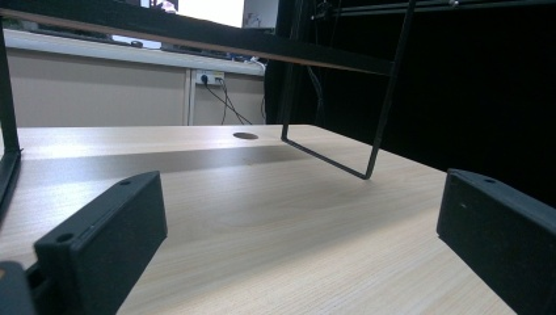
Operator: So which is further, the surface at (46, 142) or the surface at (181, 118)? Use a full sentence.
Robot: Comparing the surface at (46, 142) with the surface at (181, 118), the object at greater depth is the surface at (181, 118).
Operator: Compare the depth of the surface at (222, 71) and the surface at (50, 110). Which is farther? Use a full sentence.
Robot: Between the surface at (222, 71) and the surface at (50, 110), the one lying at greater depth is the surface at (222, 71).
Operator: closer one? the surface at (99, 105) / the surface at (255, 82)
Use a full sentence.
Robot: Of the surface at (99, 105) and the surface at (255, 82), the lower depth value goes to the surface at (99, 105).
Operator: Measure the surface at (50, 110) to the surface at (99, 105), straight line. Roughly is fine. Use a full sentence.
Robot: A straight line from the surface at (50, 110) to the surface at (99, 105) would be 0.2 m long.
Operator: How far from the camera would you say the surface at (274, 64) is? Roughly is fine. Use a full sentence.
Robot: In this image, the depth of the surface at (274, 64) is roughly 1.7 m.
